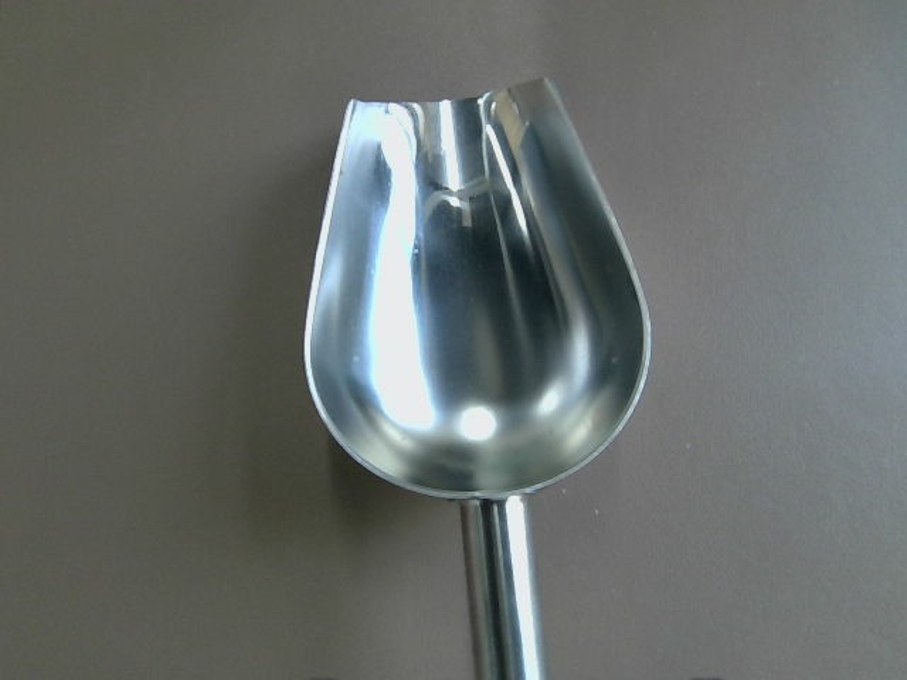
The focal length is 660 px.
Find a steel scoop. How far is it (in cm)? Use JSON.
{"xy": [476, 325], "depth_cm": 20.4}
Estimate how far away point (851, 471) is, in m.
0.21
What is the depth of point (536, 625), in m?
0.20
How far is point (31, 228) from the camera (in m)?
0.24
